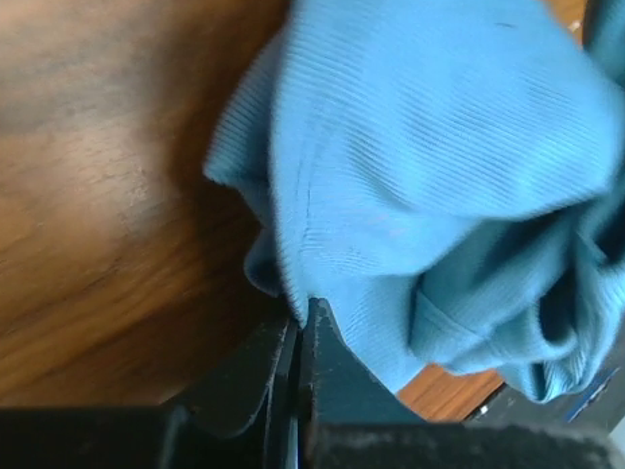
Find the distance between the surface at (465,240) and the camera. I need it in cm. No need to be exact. about 17 cm
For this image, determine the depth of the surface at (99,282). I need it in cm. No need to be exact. about 14 cm
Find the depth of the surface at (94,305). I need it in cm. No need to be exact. about 14 cm
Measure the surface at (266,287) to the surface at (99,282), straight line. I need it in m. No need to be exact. about 0.04 m
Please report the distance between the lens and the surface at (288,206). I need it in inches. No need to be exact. about 5 in
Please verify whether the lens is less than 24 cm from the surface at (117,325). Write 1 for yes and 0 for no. 1
